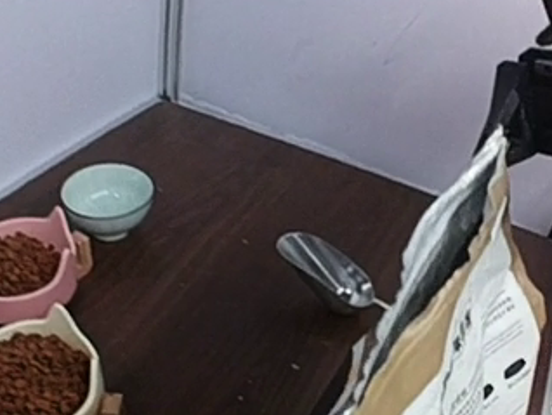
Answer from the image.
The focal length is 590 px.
deeper object, the pet food at (x=28, y=382) vs the pale teal bowl at (x=106, y=198): The pale teal bowl.
lens-to-pink ceramic bowl at (x=52, y=230) distance: 57.1 cm.
the silver metal scoop tip-to-tip length: 11.2 cm.
spatial distance the pink ceramic bowl at (x=52, y=230) to the pale teal bowl at (x=106, y=198): 10.5 cm.
